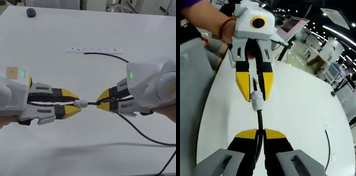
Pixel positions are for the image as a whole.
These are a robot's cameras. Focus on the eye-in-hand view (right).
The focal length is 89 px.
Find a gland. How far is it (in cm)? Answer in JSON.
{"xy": [255, 97], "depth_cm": 13.6}
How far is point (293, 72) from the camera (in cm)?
61.6
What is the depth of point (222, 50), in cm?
94.2
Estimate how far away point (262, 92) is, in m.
0.163
